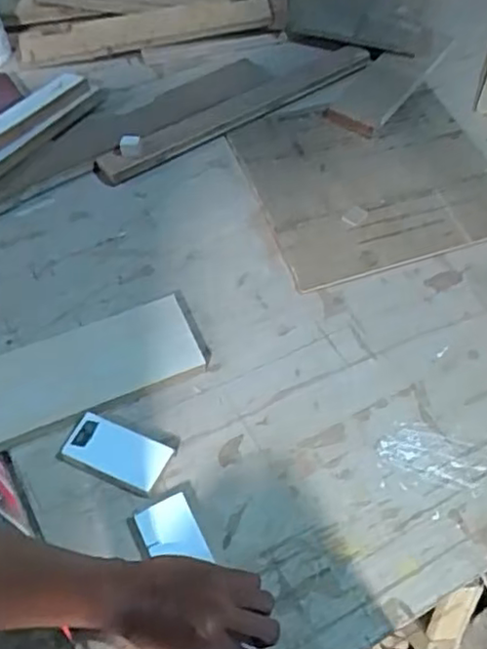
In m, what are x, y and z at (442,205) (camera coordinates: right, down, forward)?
(0.246, -0.146, 0.802)

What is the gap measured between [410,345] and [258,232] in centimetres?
22.9

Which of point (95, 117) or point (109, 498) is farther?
point (95, 117)

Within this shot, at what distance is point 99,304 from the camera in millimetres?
728

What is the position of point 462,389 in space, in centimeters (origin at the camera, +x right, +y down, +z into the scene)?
(22.8, 6.9, 66.7)

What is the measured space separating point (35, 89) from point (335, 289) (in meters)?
0.482

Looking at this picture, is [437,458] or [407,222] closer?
[437,458]

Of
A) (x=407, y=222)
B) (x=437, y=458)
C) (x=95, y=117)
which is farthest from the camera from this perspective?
(x=95, y=117)

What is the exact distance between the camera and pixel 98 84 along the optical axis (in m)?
0.909

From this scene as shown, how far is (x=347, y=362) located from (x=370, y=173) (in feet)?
0.908

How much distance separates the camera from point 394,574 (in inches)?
22.09

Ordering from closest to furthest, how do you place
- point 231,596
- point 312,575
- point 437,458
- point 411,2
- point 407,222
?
point 231,596, point 312,575, point 437,458, point 407,222, point 411,2

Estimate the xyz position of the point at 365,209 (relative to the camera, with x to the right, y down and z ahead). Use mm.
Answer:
(150, -140, 801)

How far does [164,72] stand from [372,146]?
31.8 cm

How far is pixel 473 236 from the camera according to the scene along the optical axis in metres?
0.780

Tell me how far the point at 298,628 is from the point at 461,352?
0.334 meters

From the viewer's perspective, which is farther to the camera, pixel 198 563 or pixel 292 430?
pixel 292 430

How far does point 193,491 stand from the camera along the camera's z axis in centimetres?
60.8

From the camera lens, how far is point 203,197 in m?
0.821

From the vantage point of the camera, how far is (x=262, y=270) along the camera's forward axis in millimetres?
755

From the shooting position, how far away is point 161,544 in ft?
1.833

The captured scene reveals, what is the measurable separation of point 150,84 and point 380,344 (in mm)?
506

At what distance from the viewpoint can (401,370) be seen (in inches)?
26.74
